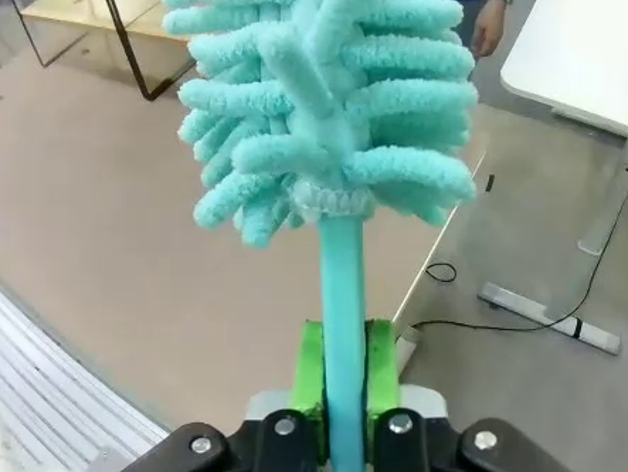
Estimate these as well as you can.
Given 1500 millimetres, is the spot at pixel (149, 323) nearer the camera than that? yes
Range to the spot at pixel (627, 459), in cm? 110.8 centimetres
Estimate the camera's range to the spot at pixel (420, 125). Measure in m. 0.105 metres
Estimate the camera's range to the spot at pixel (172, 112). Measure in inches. 35.8 inches
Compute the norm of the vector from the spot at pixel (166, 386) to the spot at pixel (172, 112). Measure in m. 0.521 metres
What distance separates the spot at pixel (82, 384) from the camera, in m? 0.758 metres
